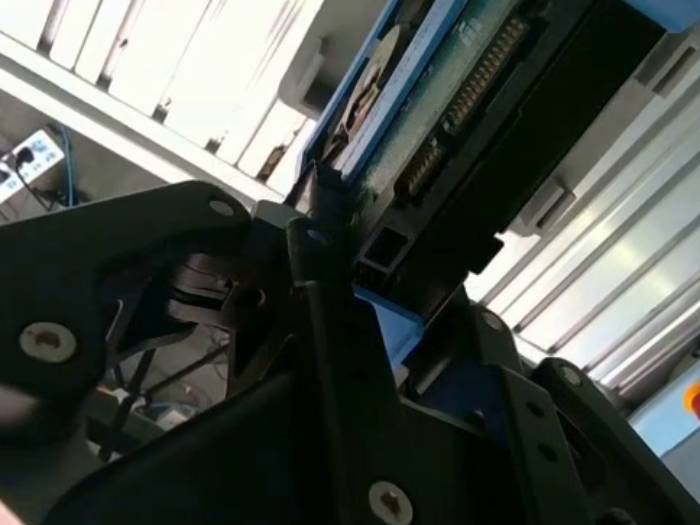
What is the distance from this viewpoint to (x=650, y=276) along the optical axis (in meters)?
0.446

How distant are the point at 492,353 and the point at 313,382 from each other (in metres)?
0.047

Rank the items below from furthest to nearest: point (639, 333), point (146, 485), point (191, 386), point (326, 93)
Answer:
point (191, 386)
point (639, 333)
point (326, 93)
point (146, 485)

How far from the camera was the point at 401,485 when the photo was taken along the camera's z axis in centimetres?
6.8

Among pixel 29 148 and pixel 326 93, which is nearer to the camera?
pixel 326 93

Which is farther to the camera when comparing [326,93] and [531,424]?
[326,93]

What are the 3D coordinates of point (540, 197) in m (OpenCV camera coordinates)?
(0.127, -0.044, 0.387)

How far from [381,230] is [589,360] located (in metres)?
0.434

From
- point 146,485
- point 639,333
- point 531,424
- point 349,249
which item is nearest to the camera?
point 146,485

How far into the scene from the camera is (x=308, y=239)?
0.113 m

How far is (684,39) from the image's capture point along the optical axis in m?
0.327

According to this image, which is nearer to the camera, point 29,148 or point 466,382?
point 466,382

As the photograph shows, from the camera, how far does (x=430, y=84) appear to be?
0.122 m

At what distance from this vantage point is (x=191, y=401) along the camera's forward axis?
5.440ft

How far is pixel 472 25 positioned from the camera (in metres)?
0.114

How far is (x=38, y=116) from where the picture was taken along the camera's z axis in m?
1.240

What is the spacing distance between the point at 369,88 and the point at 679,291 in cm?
39.1

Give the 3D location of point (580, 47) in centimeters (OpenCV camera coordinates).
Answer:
(3.8, -3.6, 9.6)

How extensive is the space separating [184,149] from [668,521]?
14.27 inches

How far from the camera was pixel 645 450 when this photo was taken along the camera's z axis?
106 mm

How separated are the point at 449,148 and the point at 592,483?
67 mm

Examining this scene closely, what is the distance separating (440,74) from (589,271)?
14.50 inches

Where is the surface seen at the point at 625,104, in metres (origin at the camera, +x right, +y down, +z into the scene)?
(0.175, -0.100, 0.368)
